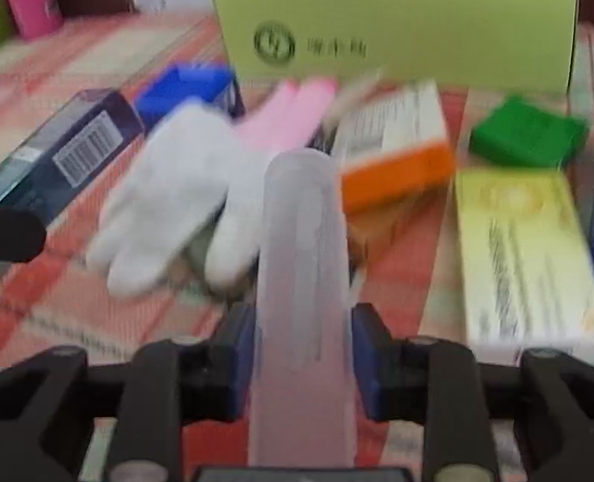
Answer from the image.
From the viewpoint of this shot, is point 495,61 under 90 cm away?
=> Yes
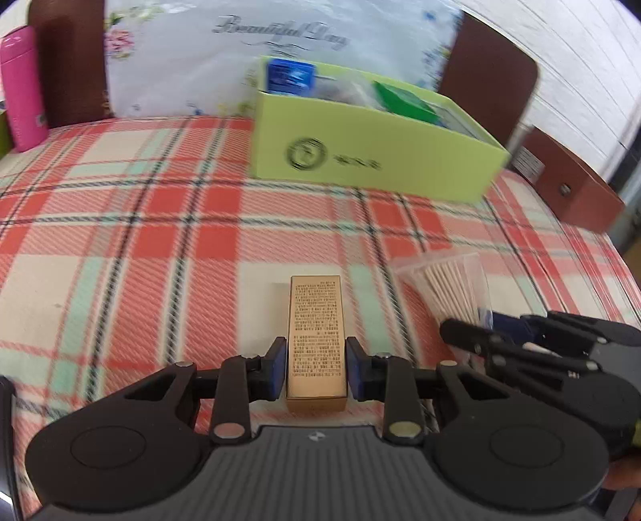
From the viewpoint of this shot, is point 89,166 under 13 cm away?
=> No
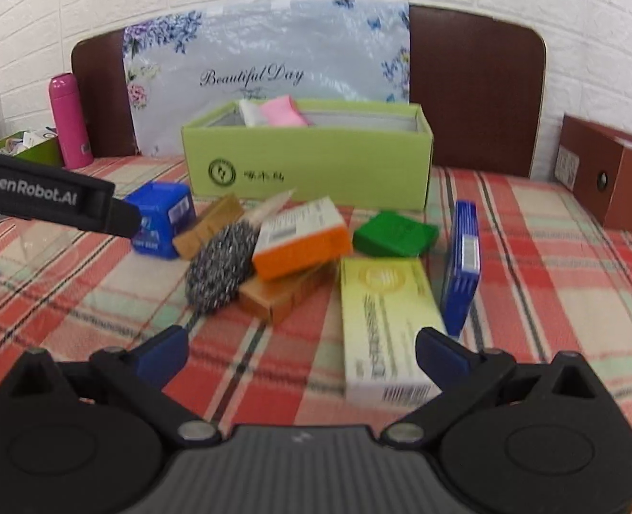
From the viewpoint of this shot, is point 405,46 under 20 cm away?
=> No
